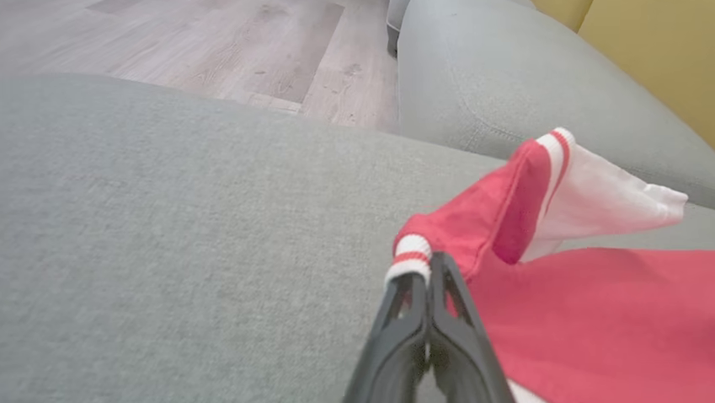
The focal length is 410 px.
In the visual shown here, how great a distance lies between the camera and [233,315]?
0.19m

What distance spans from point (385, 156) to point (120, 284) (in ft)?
0.67

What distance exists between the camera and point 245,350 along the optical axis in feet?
0.58

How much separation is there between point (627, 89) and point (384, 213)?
79.2cm

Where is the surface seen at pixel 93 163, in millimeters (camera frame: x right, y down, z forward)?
(-152, -22, 265)

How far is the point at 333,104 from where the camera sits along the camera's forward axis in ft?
4.17

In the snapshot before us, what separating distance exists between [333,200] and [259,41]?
55.41 inches

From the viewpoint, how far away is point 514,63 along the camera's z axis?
2.354ft

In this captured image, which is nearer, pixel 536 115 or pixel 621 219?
pixel 621 219

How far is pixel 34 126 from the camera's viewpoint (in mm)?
291

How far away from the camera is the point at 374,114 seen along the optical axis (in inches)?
50.38

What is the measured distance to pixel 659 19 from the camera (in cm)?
99.7

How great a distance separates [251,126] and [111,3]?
58.30 inches

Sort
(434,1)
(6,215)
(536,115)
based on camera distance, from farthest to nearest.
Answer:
1. (434,1)
2. (536,115)
3. (6,215)

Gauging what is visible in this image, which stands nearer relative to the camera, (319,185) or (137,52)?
(319,185)

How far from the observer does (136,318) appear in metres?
0.18

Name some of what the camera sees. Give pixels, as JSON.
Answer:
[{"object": "garment", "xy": [685, 348]}]

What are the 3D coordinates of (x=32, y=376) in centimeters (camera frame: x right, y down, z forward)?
(-11.6, 6.3, 15.8)
